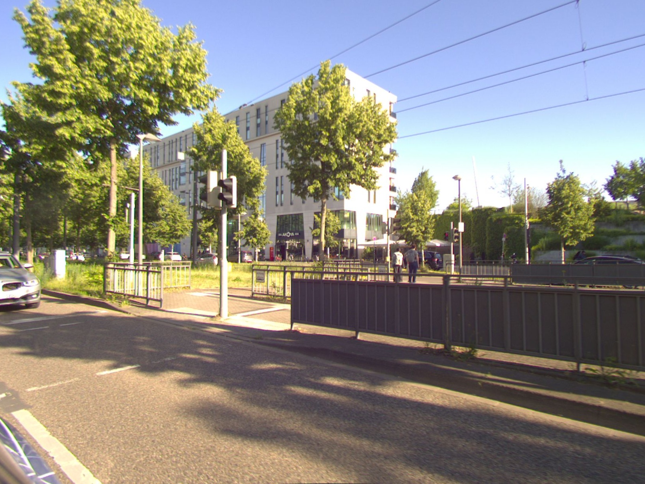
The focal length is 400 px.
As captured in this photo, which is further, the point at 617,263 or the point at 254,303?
the point at 617,263

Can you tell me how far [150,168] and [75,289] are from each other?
83.2ft

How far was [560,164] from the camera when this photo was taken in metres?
40.2

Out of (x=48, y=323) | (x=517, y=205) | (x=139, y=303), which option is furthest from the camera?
(x=517, y=205)

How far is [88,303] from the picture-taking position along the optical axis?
1119 centimetres

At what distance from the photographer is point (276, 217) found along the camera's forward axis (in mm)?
62730

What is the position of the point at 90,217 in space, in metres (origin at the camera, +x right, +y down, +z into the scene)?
(-24.91, -2.54, 43.96)

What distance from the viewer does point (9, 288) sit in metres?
10.9

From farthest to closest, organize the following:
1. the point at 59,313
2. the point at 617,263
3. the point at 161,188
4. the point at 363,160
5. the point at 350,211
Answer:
1. the point at 350,211
2. the point at 161,188
3. the point at 363,160
4. the point at 617,263
5. the point at 59,313

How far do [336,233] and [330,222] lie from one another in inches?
54.5

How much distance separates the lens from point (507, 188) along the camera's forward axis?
1964 inches

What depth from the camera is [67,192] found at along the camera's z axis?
2150 cm

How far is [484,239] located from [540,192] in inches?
327

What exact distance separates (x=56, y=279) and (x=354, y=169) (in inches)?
560

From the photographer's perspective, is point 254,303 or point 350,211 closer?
point 254,303

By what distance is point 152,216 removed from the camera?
3490 centimetres

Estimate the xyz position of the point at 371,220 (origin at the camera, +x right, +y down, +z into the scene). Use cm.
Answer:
(805, -341, 6491)

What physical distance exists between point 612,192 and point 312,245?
37.9 meters

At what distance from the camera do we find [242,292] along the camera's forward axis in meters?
13.5

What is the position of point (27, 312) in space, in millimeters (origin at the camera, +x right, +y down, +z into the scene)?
(-7169, 1674, 9977)

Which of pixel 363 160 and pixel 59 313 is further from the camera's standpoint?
pixel 363 160

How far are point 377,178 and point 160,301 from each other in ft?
48.9

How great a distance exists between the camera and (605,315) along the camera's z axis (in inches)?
151
